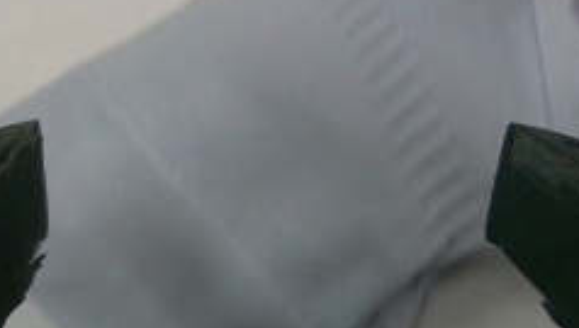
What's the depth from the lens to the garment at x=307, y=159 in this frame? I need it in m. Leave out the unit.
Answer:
0.185
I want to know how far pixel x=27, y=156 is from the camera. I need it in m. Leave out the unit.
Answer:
0.078
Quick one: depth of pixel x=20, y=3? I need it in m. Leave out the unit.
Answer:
0.264
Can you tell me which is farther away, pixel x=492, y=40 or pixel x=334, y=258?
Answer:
pixel x=492, y=40
